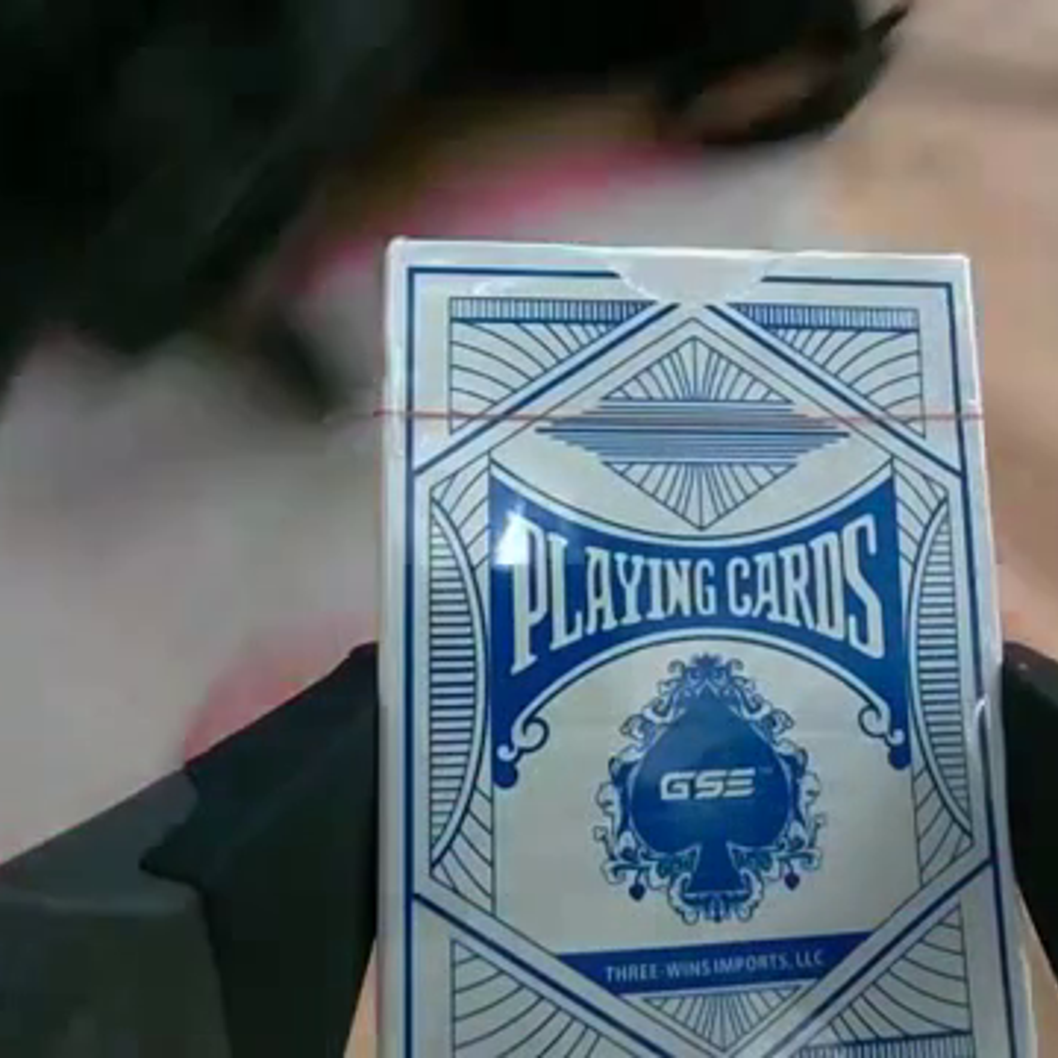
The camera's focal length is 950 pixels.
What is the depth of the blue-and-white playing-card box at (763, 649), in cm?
9.4
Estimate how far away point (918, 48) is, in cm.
35.9
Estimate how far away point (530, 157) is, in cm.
35.7
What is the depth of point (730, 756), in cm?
9.1
